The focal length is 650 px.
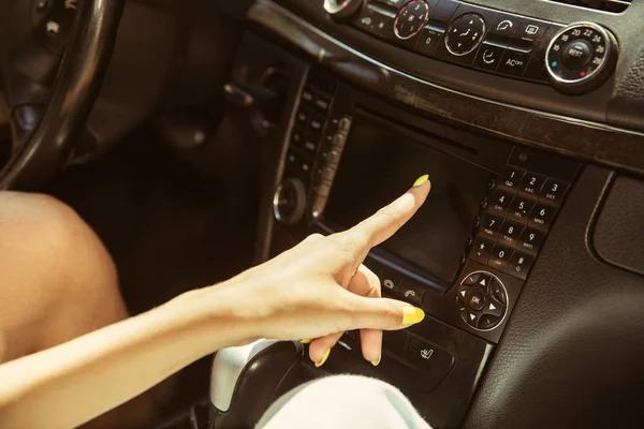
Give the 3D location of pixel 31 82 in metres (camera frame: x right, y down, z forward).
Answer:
(-0.39, -0.18, 0.87)

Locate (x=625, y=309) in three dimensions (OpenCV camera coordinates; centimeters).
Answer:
(28, 9, 60)

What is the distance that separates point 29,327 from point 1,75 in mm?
403

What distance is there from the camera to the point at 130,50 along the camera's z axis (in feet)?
3.06

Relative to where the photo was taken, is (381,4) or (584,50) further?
(381,4)

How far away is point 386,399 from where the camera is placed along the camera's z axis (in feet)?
1.88

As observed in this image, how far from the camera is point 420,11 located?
671mm

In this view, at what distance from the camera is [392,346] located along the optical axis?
0.74 meters

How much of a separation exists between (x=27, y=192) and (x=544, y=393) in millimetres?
640

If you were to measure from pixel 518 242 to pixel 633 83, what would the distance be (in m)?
0.18

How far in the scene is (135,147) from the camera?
3.87ft

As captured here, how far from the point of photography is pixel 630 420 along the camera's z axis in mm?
629

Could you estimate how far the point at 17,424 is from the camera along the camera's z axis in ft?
1.55

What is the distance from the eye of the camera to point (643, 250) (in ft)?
1.90

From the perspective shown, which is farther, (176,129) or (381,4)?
(176,129)

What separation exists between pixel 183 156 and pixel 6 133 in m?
0.29

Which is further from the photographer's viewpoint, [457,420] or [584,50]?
[457,420]

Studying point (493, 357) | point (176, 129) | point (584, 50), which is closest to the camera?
point (584, 50)

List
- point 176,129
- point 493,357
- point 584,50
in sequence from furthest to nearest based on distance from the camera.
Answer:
1. point 176,129
2. point 493,357
3. point 584,50

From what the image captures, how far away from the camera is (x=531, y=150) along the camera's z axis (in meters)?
0.62

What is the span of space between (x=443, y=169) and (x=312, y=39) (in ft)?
0.75

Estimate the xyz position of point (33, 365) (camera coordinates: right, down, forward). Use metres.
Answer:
(-0.21, 0.11, 0.48)

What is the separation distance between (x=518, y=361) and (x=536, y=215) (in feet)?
0.52
